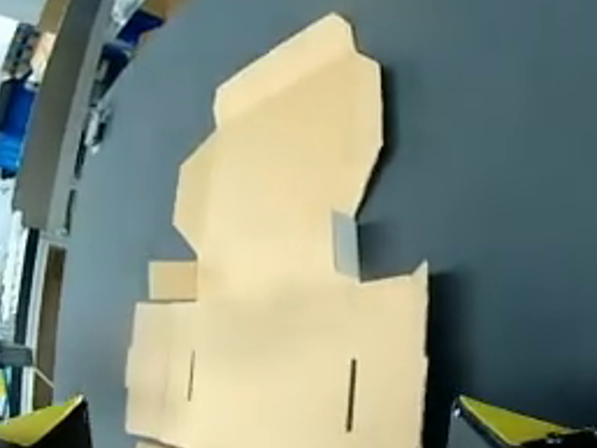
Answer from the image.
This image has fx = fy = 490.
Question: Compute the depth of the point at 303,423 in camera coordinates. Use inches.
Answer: 12.0

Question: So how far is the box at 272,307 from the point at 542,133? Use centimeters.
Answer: 22.3

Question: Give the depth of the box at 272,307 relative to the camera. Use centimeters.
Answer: 35.8

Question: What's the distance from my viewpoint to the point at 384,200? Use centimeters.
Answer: 30.0

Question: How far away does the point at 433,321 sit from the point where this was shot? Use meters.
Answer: 0.252

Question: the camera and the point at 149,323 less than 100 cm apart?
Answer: yes

